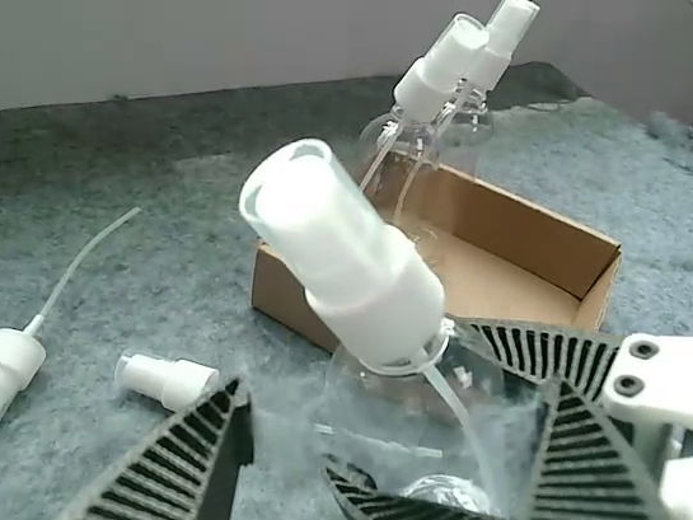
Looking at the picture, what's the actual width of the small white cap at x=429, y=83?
Approximately 0.017m.
